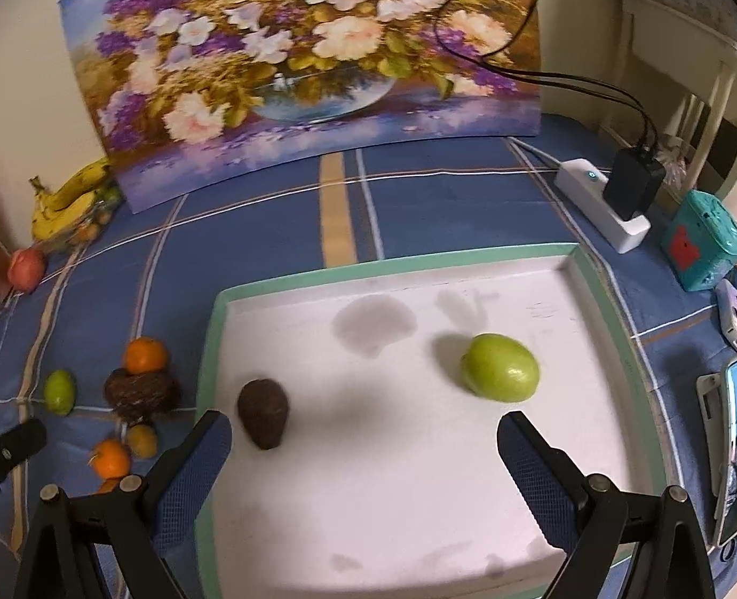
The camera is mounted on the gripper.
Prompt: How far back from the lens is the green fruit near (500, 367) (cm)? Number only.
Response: 16.7

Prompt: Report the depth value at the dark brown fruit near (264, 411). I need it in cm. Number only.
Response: 17.5

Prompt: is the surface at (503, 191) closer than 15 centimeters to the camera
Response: nope

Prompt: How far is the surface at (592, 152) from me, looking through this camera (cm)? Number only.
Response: 34.4

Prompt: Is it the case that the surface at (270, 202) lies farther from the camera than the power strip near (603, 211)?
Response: yep

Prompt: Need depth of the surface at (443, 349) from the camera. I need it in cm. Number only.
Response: 21.3

